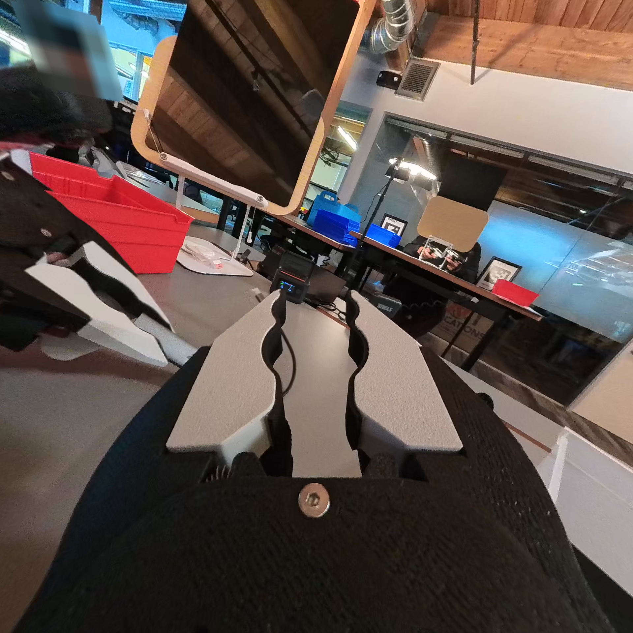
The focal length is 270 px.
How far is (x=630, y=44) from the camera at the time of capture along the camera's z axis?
2.468 metres

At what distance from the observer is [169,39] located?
1.616ft

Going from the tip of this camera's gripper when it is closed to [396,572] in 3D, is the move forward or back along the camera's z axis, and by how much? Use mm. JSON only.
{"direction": "back", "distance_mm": 112}

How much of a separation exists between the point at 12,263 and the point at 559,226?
165.61 inches

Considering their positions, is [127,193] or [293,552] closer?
[293,552]

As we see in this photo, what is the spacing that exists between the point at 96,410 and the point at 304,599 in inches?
9.01

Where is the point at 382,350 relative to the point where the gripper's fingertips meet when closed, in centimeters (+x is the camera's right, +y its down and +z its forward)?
(2.3, 2.5, -6.1)

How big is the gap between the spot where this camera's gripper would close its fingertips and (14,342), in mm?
190

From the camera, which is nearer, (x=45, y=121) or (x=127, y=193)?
(x=45, y=121)

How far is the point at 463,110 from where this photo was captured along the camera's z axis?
321.3 centimetres

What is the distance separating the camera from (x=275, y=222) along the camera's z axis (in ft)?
7.188

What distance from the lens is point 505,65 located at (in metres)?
2.928

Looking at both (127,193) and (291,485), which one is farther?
(127,193)

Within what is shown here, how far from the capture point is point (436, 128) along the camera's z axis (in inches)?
134.53

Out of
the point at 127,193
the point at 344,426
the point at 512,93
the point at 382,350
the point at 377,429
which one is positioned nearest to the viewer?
the point at 377,429

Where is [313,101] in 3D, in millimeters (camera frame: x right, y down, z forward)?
(-6, -445, 550)

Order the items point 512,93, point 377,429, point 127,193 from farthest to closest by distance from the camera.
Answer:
1. point 512,93
2. point 127,193
3. point 377,429

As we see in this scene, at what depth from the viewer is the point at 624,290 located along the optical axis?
2835 millimetres

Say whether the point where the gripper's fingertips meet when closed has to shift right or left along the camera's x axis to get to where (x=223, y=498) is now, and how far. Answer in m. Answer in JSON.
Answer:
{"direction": "left", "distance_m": 0.018}

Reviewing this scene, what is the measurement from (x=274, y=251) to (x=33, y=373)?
62.3cm

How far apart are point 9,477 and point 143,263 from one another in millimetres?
321

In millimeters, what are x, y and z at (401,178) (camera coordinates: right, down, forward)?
(513, -838, 1610)

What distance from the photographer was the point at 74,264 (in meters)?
0.191

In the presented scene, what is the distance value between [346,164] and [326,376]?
4.499 meters

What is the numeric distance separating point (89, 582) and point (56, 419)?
0.667 feet

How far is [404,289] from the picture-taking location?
192.1cm

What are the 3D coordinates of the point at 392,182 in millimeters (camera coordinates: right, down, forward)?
(1092, -1930, 3815)
